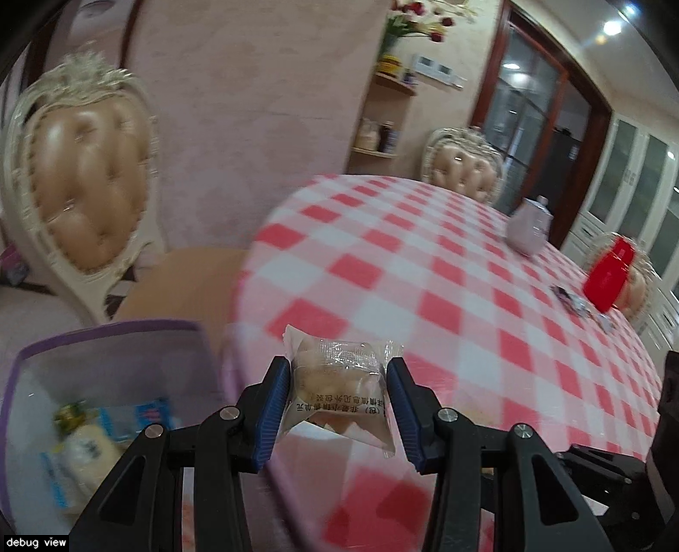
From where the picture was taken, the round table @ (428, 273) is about 35 centimeters away.
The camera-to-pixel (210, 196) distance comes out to 99 centimeters.
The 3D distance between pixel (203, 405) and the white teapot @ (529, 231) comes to 74 centimeters.
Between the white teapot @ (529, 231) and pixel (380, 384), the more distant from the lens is the white teapot @ (529, 231).
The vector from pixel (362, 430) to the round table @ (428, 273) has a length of 29 centimeters.
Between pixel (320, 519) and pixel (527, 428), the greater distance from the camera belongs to pixel (320, 519).
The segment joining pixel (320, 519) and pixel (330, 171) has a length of 108 centimeters.
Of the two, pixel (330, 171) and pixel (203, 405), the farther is pixel (330, 171).
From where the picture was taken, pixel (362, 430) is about 10 centimeters away.
